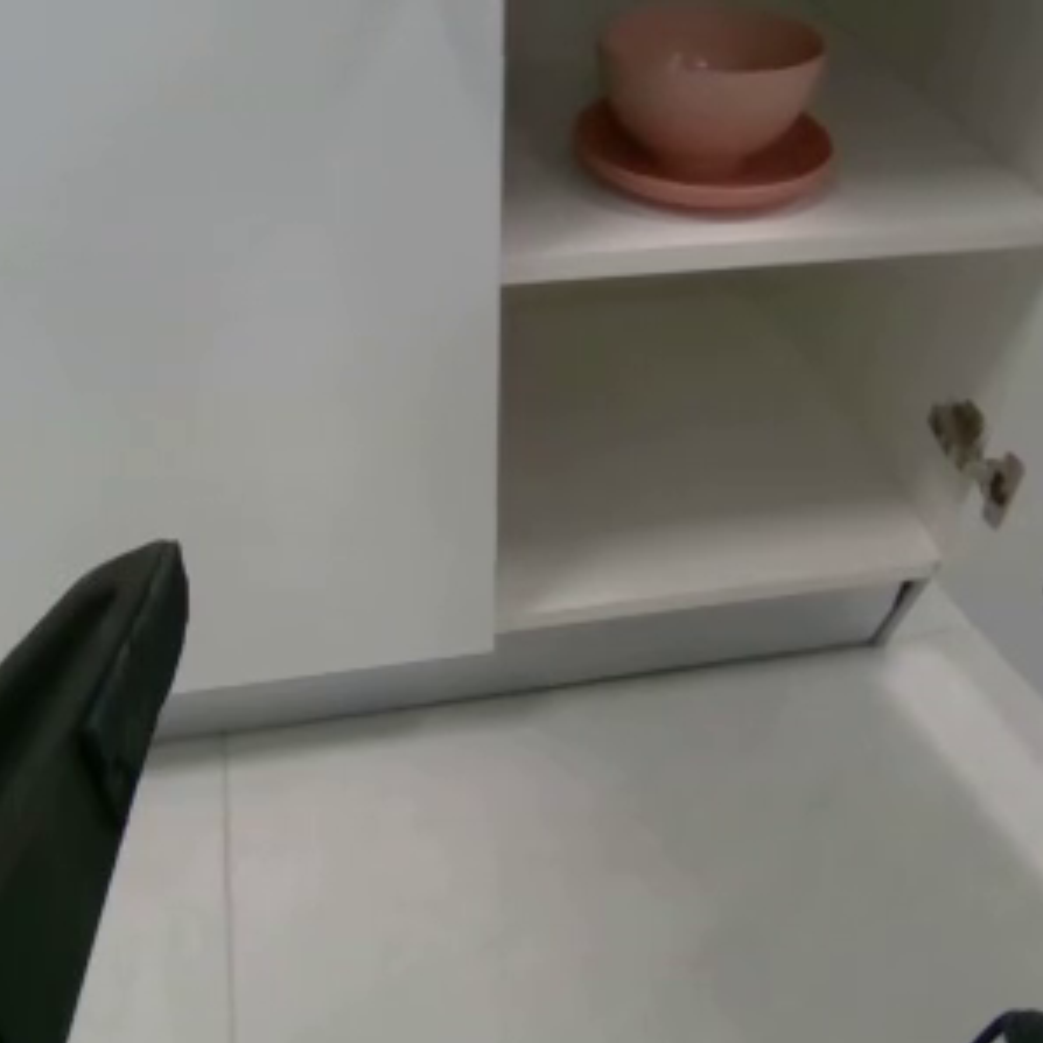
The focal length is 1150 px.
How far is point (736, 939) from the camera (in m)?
0.748
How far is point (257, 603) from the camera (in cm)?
71.7
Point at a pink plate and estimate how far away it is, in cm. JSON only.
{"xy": [785, 169], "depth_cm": 66.5}
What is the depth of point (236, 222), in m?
0.550
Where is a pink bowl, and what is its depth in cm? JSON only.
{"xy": [684, 99], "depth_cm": 63.2}
